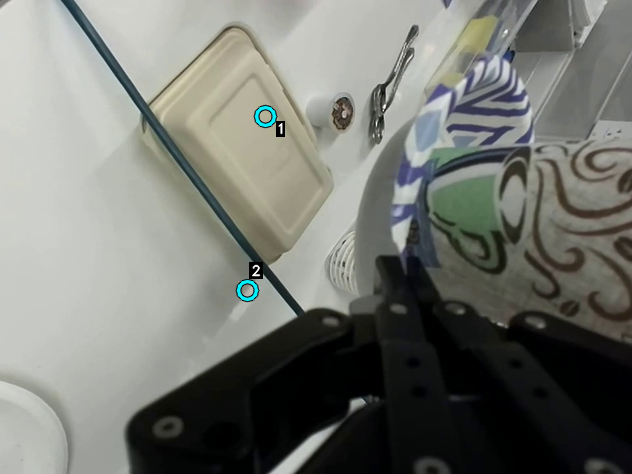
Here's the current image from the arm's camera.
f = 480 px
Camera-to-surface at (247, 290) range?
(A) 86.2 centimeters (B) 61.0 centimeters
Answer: B
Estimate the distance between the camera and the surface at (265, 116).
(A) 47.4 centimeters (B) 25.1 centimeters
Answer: A
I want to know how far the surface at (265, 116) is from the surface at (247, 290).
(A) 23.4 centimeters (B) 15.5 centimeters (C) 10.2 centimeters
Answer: A
